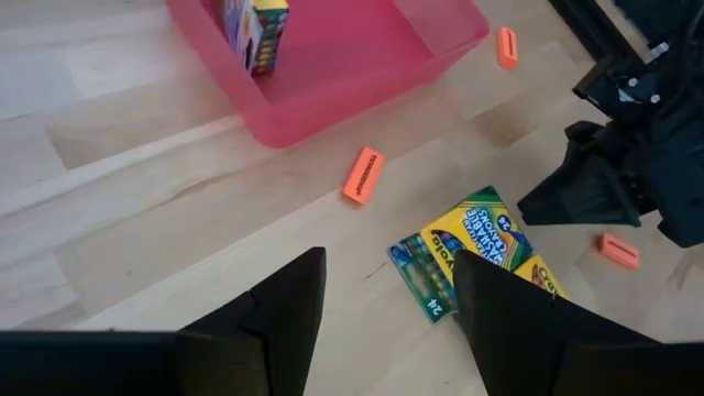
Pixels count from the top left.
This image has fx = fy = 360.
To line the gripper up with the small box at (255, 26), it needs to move 8.2 centimeters to the left.
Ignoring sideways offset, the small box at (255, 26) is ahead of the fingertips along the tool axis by 18.4 centimeters.
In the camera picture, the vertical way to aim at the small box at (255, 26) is up.
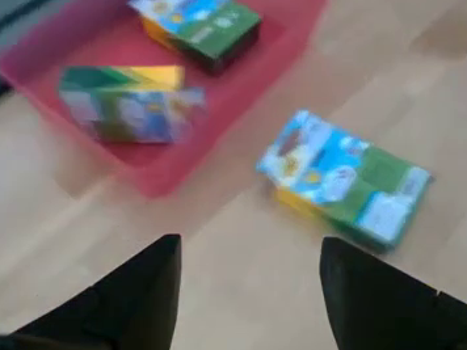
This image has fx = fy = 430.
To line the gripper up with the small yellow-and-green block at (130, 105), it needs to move 7.5 centimeters to the left.
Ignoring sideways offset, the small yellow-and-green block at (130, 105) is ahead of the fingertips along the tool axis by 24.6 centimeters.
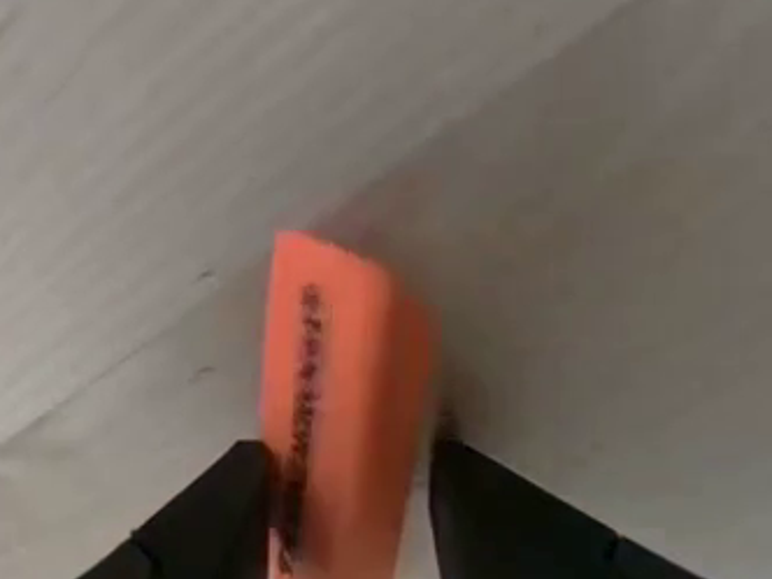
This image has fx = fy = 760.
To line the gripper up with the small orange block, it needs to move 0.4 centimeters to the left.
